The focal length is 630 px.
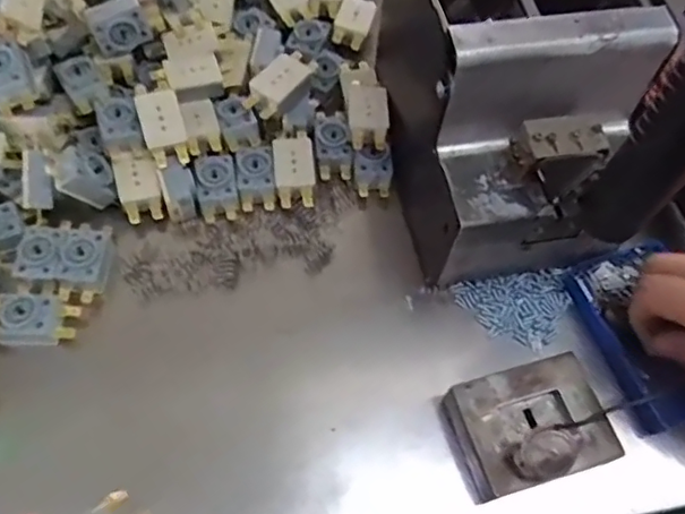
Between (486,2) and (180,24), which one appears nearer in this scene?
(486,2)

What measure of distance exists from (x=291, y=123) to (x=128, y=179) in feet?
0.390

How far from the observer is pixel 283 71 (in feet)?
1.455

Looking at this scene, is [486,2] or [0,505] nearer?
[0,505]

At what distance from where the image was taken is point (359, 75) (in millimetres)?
481

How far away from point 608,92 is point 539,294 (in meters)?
0.130

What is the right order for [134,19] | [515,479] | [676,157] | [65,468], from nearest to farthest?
1. [676,157]
2. [515,479]
3. [65,468]
4. [134,19]

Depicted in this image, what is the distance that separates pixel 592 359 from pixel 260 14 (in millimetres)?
355

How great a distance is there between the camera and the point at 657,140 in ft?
0.934

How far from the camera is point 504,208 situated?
35.4 cm

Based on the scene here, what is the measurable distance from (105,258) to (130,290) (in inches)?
1.01

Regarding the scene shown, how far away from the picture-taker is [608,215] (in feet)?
1.087

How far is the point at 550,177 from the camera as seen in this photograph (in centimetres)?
36.1

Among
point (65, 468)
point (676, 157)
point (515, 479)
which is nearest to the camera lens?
point (676, 157)

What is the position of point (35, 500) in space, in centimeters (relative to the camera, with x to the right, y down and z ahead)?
(-18.8, 15.0, 37.4)

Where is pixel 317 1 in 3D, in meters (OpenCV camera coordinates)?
(-0.021, -0.207, 0.525)

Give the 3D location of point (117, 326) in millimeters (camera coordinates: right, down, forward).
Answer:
(-149, 46, 410)

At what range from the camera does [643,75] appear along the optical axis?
36.4 centimetres

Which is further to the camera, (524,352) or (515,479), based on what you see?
(524,352)

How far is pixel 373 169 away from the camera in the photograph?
44.2 cm

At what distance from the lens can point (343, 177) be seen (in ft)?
1.489

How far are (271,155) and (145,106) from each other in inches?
3.47

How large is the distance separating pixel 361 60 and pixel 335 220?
143 mm
